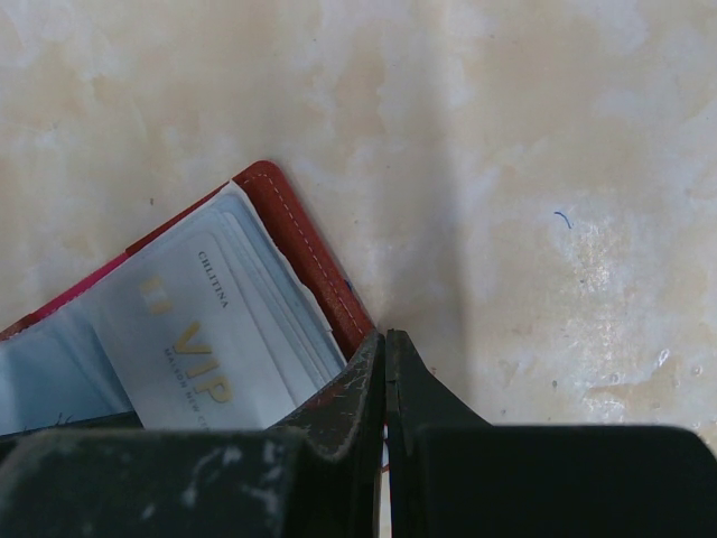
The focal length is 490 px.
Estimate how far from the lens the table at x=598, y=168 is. Around 0.131 m.
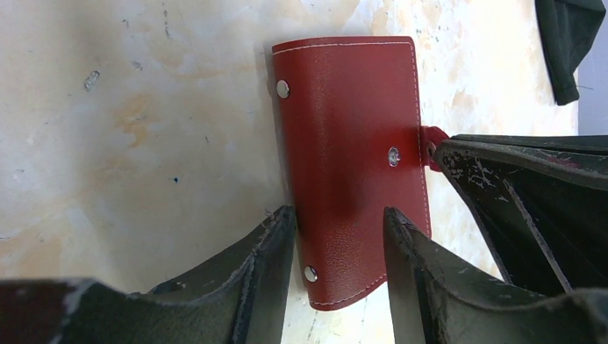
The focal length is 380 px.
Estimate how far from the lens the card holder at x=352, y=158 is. Around 0.151 m.
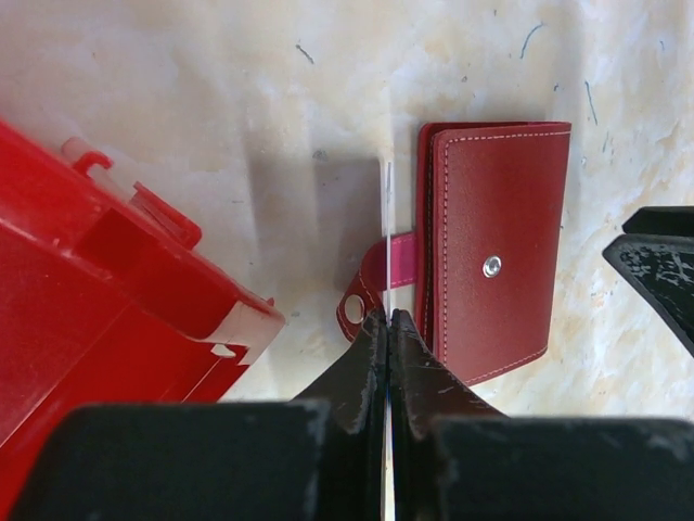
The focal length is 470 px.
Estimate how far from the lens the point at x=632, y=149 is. Around 0.248 m.
